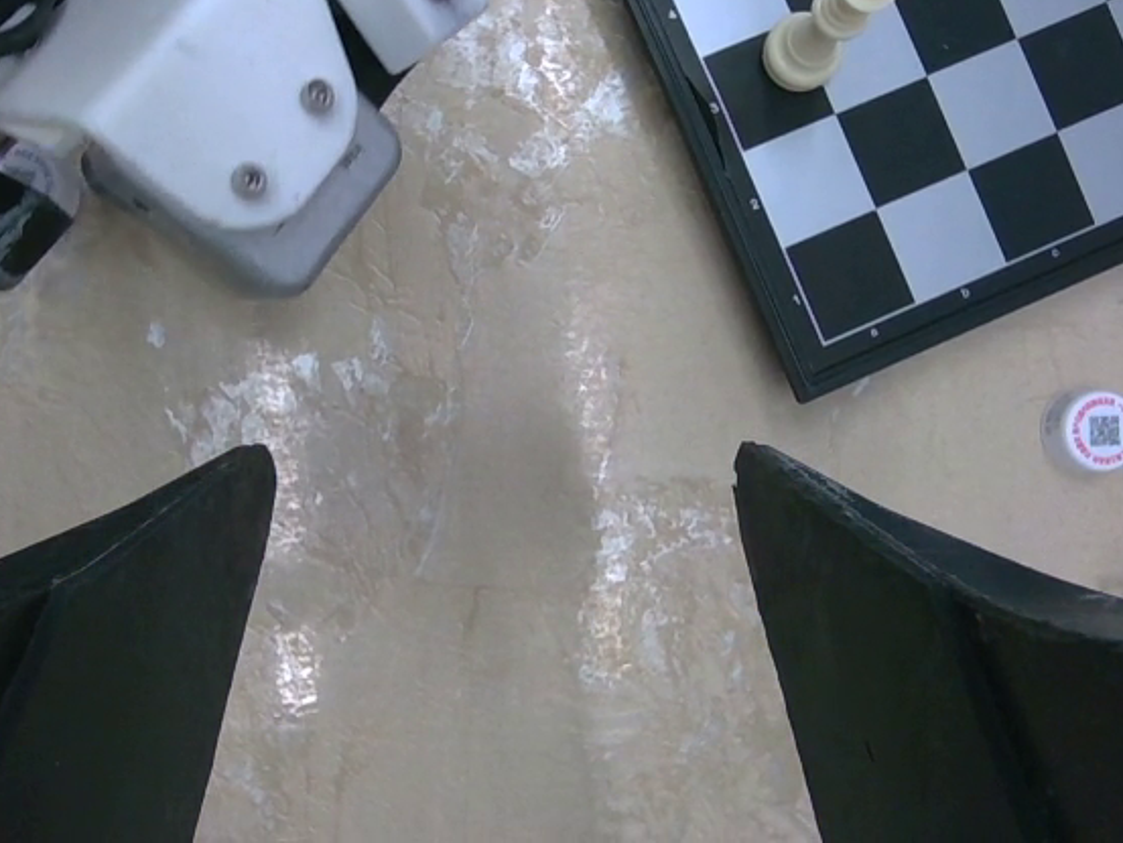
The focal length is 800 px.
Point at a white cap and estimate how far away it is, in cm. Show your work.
Location: (1099, 421)
Endpoints: (1088, 470), (1113, 395)
Apparent size = sqrt((1113 - 1088)^2 + (470 - 395)^2) = 79 px
Actual size ≈ 2.9 cm
Distance from the camera = focal length * actual size / apparent size = 800 * 2.9 / 79 = 29.4 cm
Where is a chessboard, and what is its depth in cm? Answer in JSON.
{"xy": [906, 202], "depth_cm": 27.2}
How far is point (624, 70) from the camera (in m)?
0.291
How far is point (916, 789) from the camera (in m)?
0.083
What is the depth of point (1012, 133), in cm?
27.5
